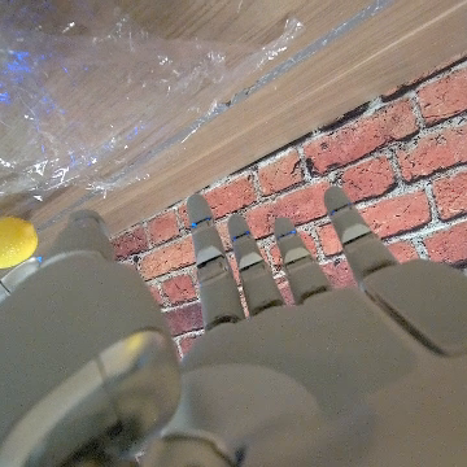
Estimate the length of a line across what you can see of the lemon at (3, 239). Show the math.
Real size ≈ 5.8 cm
Edges: (3, 217), (3, 267)
Apparent size = 267 − 217 = 50 px
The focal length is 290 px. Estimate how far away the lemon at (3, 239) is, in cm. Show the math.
Distance = focal length × real size / apparent size = 290 × 5.8 / 50 = 33.6 cm
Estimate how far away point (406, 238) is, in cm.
49.2
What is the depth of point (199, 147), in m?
0.388
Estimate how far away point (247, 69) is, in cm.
25.8
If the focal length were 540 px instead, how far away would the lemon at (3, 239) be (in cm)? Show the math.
Distance = focal length × real size / apparent size = 540 × 5.8 / 50 = 62.6 cm
